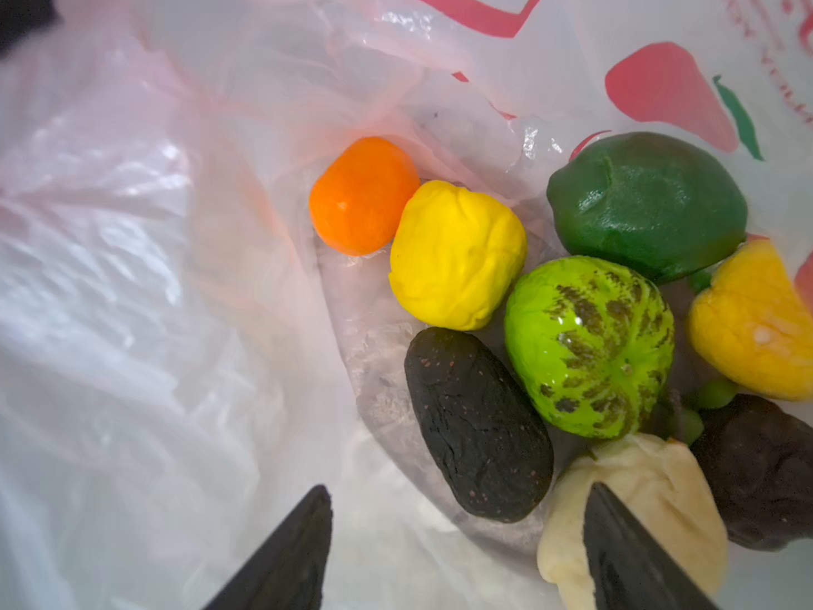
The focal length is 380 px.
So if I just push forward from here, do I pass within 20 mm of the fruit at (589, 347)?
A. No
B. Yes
A. No
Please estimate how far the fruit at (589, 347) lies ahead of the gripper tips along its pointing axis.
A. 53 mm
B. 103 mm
A. 53 mm
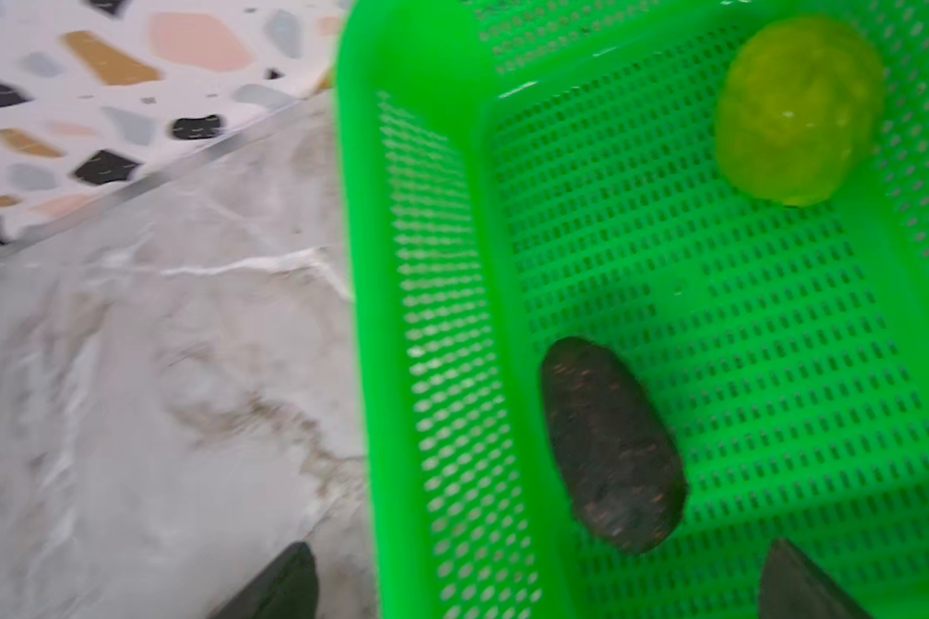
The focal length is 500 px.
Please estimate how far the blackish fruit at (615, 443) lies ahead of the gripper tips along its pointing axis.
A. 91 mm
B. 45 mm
A. 91 mm
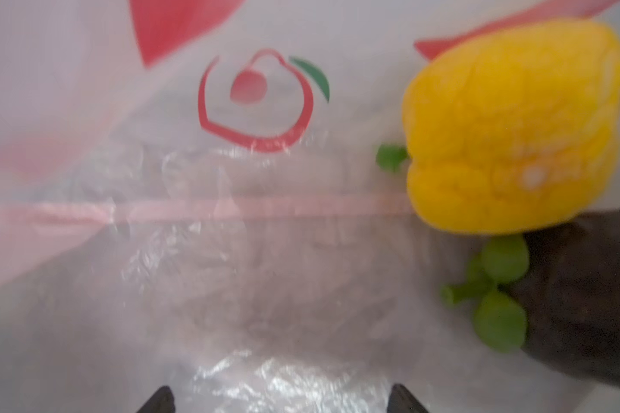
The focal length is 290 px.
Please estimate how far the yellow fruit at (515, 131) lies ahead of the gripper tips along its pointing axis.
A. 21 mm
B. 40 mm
A. 21 mm
